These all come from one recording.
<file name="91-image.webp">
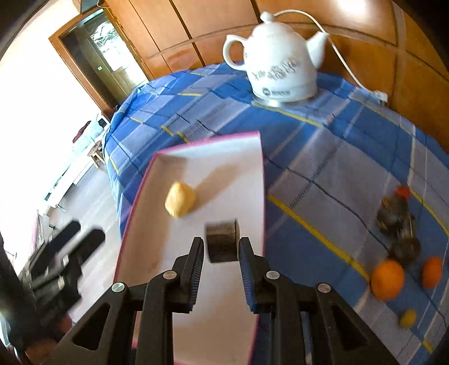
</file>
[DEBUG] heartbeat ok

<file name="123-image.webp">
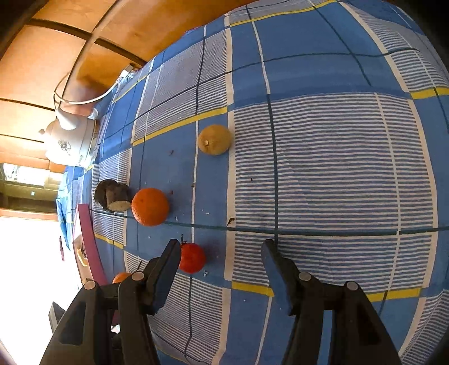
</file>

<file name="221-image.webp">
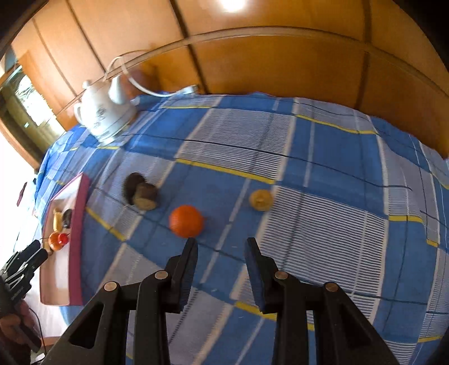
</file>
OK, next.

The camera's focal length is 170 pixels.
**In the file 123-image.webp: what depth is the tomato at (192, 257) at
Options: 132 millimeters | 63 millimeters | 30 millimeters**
132 millimeters

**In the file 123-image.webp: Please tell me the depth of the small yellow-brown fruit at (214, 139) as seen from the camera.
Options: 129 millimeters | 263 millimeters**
129 millimeters

